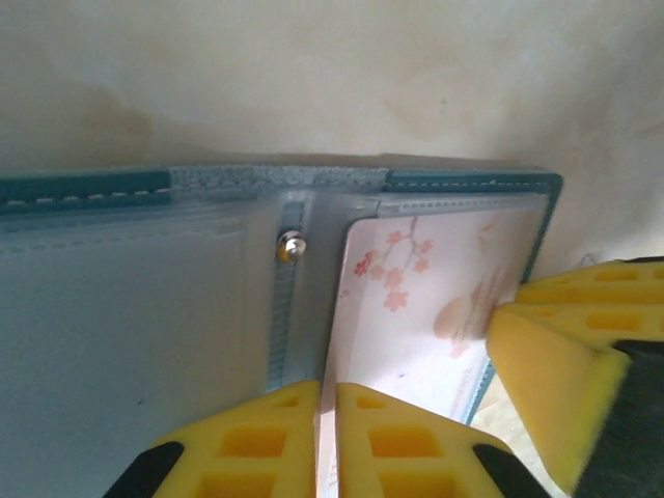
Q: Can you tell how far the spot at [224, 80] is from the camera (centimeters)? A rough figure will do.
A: 6 centimeters
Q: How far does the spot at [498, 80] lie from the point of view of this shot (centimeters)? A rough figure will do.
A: 9 centimeters
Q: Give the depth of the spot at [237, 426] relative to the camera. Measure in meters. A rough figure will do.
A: 0.07 meters
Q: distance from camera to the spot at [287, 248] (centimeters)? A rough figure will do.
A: 8 centimeters
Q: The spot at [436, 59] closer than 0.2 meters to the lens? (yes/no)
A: yes
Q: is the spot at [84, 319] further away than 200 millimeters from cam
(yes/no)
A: no
